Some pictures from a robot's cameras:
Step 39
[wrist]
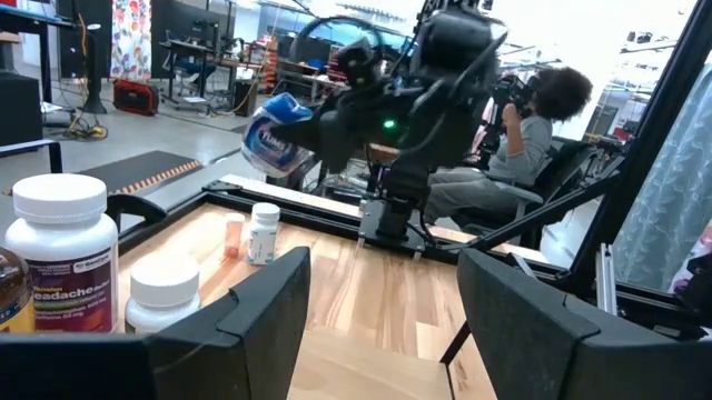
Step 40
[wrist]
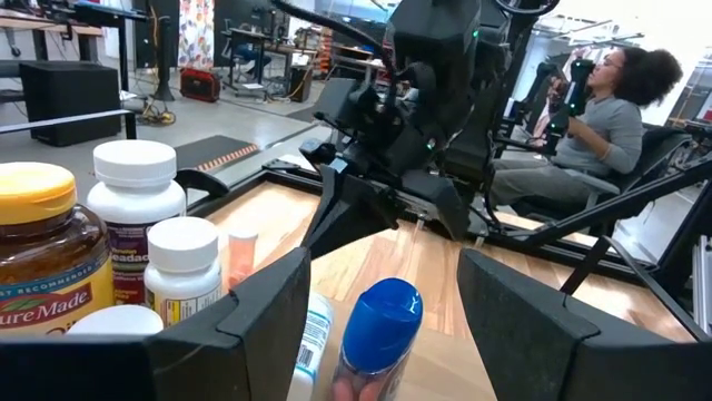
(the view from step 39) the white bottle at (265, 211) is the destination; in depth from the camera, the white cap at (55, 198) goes farther
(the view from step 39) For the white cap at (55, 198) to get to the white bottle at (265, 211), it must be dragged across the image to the right.
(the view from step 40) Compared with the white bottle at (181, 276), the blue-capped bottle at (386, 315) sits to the right in the photo.
